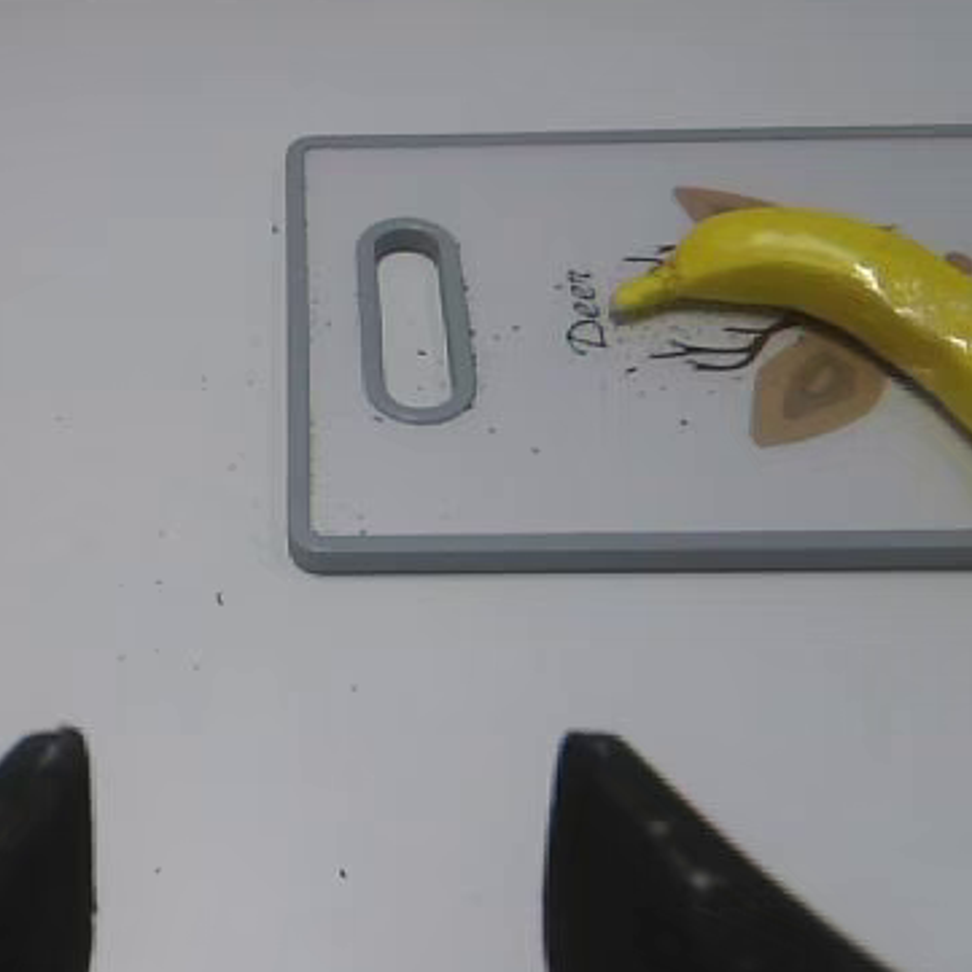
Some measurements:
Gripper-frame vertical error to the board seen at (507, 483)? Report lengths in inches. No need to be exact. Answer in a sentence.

The up/down move of the end effector in its own frame that lines it up with the board seen at (507, 483) is 3 inches down.

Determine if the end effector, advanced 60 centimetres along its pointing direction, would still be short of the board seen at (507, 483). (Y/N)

N.

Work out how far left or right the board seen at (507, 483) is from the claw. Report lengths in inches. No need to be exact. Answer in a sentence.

The left/right gap between the gripper fingers and the board seen at (507, 483) measures 3 inches right.

